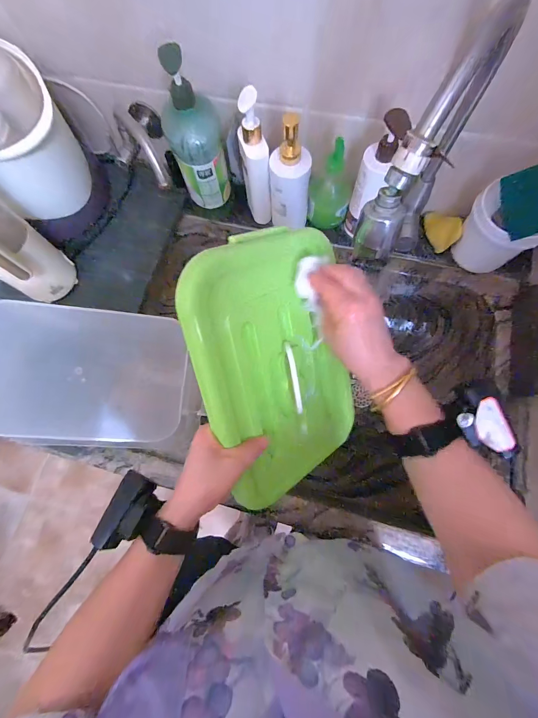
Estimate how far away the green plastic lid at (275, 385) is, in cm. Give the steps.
Edge pixels: (231, 236), (302, 479)
Real size ≈ 30.9 cm
Size in the image = √((302 − 231)² + (479 − 236)²) = 253 px
Focal length ≈ 300 px
Distance = focal length × real size ÷ size in the image = 300 × 30.9 ÷ 253 = 36.6 cm
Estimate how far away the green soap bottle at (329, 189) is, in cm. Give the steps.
Edge pixels: (336, 137), (330, 230)
Real size ≈ 17.6 cm
Size in the image = √((336 − 330)² + (230 − 137)²) = 93 px
Distance = focal length × real size ÷ size in the image = 300 × 17.6 ÷ 93 = 56.8 cm
